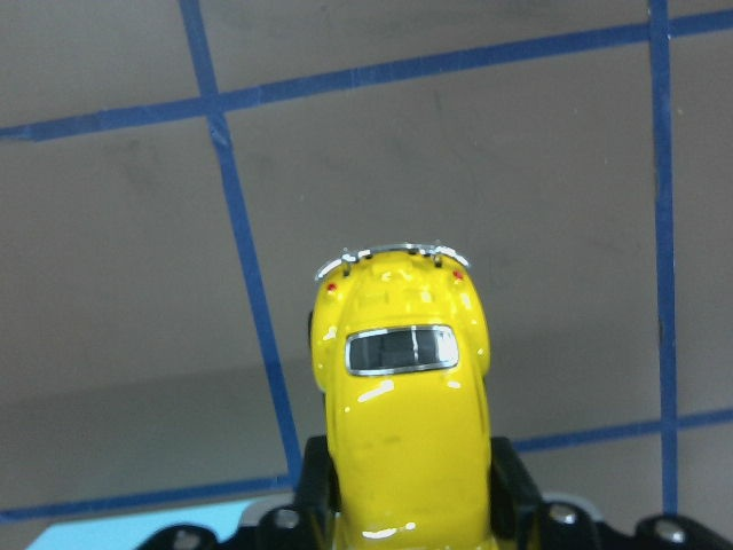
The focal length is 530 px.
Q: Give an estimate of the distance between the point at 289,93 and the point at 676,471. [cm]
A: 33.5
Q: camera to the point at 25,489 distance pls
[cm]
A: 34.6
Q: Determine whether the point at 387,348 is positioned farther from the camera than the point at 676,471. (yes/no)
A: No.
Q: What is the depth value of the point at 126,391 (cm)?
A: 32.8
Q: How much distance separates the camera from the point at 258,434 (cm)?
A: 33.5
